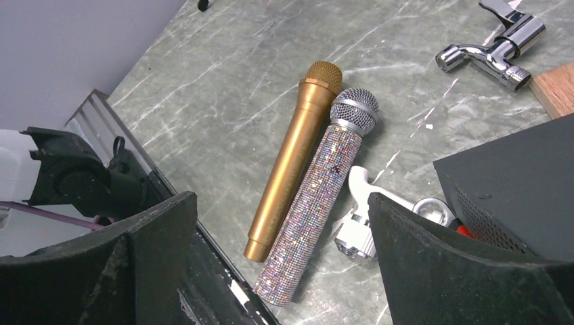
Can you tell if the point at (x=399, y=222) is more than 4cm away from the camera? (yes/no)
yes
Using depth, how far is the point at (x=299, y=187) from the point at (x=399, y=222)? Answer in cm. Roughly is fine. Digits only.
23
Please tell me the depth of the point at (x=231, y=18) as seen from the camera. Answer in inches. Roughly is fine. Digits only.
19
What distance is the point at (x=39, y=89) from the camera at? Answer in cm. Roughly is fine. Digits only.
52
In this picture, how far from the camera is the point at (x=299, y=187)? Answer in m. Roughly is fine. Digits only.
0.33
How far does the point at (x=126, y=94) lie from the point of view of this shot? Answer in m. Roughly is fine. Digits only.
0.54
